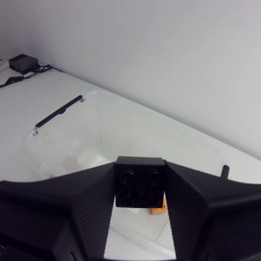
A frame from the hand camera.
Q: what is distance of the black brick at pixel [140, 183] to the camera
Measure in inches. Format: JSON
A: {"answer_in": 3.8}
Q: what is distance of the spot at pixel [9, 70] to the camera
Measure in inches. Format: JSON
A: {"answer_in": 30.8}
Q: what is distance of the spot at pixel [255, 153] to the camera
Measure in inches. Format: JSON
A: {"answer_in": 17.7}
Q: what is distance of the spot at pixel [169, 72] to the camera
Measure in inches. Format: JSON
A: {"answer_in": 18.8}
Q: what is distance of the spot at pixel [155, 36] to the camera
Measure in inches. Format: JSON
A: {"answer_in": 16.9}
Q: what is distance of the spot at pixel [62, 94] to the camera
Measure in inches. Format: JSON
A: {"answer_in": 24.1}
